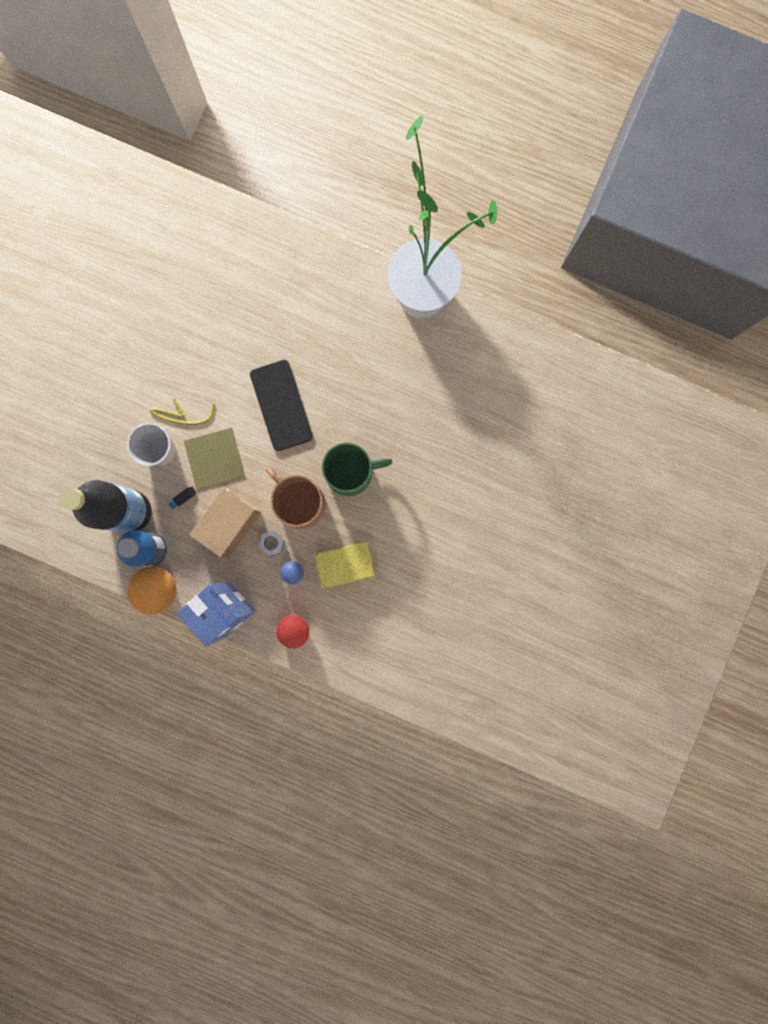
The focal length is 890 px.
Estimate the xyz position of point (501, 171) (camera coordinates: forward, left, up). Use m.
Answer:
(2.572, -0.338, 0.980)

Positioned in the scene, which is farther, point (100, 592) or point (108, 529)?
point (100, 592)

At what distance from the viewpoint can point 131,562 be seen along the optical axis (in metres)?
1.45

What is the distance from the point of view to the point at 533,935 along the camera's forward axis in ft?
8.03

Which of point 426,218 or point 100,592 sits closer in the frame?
point 426,218

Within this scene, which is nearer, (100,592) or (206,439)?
(206,439)

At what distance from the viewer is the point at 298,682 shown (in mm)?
2487

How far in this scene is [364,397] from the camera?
1.58 metres

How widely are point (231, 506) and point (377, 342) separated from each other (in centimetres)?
39.2

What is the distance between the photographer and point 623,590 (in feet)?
5.11

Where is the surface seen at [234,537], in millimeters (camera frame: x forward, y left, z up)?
(1481, 248, -42)

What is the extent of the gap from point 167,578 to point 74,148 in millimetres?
795

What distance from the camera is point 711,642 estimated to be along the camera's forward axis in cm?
155.3

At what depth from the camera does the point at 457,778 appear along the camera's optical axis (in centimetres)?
247.1

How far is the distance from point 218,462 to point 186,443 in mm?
66

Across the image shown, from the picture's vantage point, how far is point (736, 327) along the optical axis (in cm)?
244.4

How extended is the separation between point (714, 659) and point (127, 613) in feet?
5.25
